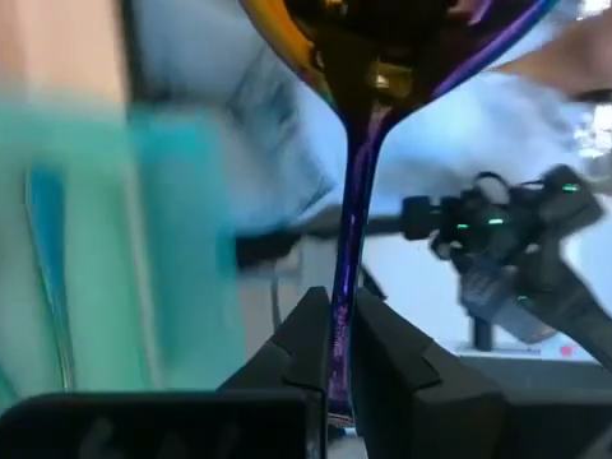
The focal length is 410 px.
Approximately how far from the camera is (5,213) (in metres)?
0.187

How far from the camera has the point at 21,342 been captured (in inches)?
7.41

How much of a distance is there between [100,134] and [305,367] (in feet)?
0.747

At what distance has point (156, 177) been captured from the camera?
0.277 meters

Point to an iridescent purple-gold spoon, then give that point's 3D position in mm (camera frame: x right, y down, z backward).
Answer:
(380, 51), at (13, -32, -74)

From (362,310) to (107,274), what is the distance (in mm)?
195

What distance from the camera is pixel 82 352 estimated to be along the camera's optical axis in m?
0.217

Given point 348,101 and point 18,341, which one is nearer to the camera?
point 348,101

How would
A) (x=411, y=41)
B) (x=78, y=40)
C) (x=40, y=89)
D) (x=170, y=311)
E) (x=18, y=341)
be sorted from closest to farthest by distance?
1. (x=411, y=41)
2. (x=18, y=341)
3. (x=40, y=89)
4. (x=78, y=40)
5. (x=170, y=311)

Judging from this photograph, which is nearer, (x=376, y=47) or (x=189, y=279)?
(x=376, y=47)

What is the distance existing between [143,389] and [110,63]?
0.203m

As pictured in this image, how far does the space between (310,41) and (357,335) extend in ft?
0.188

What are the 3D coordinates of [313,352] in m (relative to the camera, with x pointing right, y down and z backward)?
(0.001, 0.021, -0.069)

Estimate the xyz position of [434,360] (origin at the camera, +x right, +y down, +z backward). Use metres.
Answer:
(0.021, 0.021, -0.067)

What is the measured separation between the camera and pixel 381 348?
7.2cm

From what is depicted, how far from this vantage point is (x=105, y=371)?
229mm

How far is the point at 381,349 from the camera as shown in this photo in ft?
0.235

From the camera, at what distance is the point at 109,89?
250 mm
